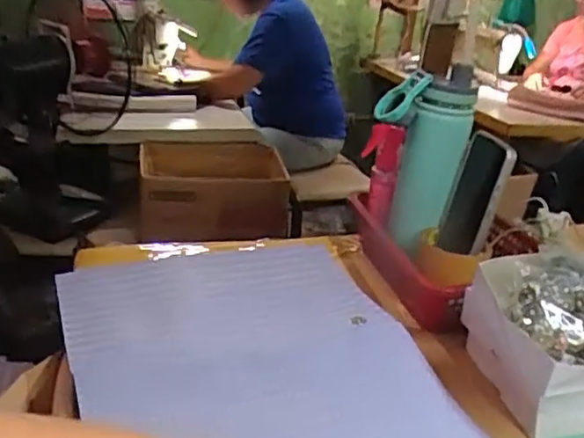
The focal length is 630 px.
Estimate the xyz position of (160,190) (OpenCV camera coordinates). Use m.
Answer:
(-0.274, -0.060, 1.303)

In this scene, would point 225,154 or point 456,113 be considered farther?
point 225,154

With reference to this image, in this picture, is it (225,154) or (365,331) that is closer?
(365,331)

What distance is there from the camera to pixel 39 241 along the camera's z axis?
1335mm

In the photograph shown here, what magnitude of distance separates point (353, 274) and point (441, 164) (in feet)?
0.564

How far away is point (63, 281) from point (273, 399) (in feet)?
0.919

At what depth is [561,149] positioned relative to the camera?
1.945 meters

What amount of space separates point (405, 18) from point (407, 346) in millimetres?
1913

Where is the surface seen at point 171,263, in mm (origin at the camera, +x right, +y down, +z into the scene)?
(-145, 54, 757)

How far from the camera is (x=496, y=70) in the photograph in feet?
7.010

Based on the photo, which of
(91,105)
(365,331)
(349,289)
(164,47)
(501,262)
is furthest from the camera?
(164,47)

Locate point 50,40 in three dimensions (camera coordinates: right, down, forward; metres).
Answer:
(-0.479, -0.353, 1.241)

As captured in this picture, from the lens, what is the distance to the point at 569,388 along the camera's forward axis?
485 millimetres

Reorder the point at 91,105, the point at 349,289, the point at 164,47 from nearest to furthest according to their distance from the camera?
the point at 349,289 < the point at 91,105 < the point at 164,47

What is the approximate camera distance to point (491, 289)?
0.567 metres

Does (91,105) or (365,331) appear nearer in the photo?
(365,331)

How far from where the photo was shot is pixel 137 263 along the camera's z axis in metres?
0.727

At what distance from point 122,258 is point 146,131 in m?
0.800

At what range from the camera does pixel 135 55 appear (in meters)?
1.872

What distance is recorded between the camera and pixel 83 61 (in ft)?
4.605

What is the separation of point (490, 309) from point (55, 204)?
3.811 ft

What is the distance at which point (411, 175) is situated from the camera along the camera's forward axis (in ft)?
2.564

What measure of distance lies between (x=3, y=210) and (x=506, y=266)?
1.203m
